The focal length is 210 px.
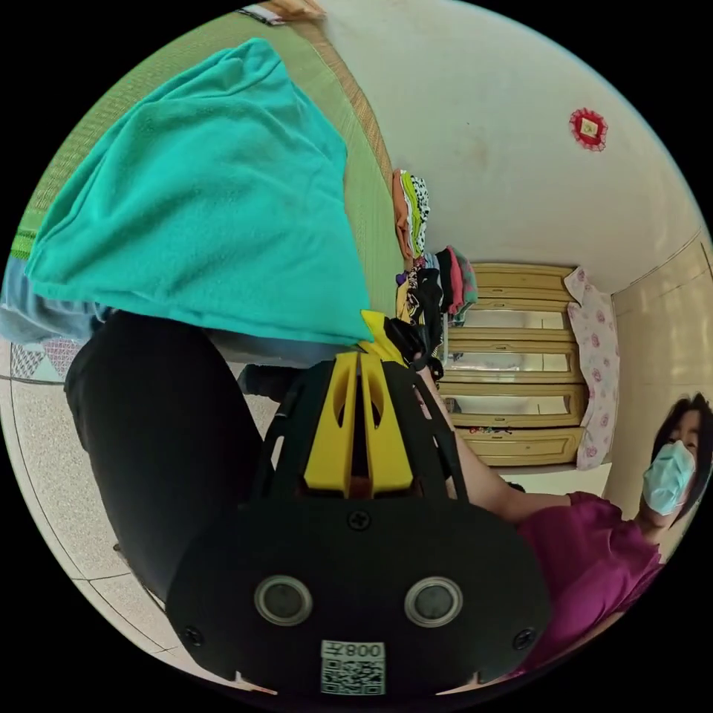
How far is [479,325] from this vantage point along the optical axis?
1.769 m

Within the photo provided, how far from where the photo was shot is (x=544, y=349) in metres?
1.498

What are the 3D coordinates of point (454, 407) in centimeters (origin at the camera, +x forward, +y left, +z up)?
(182.4, -91.6, -43.2)

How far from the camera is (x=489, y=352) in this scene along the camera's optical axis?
1720 millimetres

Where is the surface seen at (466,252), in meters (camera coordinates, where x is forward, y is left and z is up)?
(1.670, -1.026, 1.041)

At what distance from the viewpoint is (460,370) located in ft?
5.963

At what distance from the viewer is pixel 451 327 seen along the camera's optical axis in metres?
1.863

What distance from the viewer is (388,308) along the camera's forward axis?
745mm

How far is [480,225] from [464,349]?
110.3cm

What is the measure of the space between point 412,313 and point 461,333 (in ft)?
3.858

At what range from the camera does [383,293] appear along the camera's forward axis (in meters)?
0.689

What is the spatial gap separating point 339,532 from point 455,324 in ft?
6.740

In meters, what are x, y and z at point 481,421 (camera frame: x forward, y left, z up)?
(1.654, -1.121, -0.543)

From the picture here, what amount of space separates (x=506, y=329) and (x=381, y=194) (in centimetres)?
166.1

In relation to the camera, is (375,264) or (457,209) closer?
(375,264)

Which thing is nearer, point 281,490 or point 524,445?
point 281,490

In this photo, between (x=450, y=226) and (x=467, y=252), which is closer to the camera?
(x=450, y=226)

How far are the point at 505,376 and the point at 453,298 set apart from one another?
91.3 centimetres

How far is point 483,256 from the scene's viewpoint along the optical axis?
1678mm

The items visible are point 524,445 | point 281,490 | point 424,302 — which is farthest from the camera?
point 524,445

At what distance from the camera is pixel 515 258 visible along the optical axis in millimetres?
1568

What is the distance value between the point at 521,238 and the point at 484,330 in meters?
0.919

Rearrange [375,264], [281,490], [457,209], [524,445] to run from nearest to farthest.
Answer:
[281,490] < [375,264] < [457,209] < [524,445]
